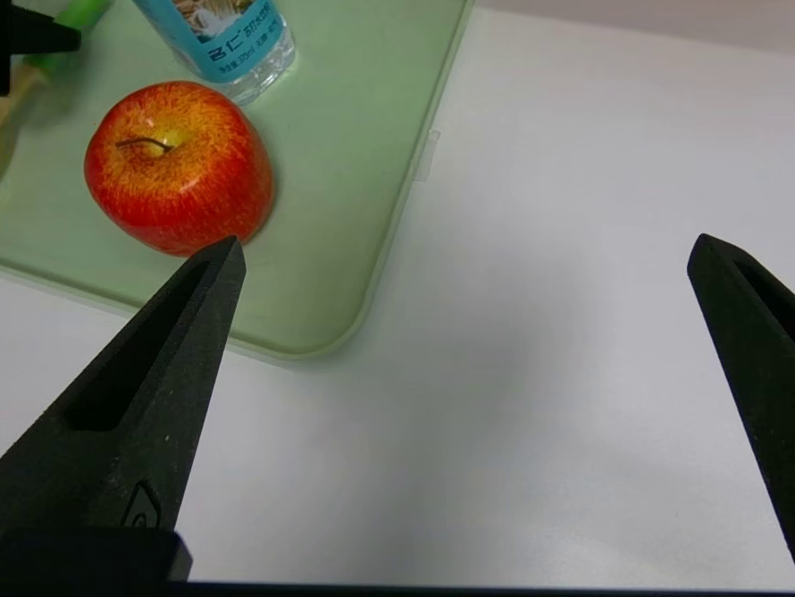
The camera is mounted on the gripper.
Please check if the apple's width goes beyond 200 millimeters. (yes/no)
No.

Who's farther from the camera here, the apple or the green tray? Tell me briefly.
The more distant is the green tray.

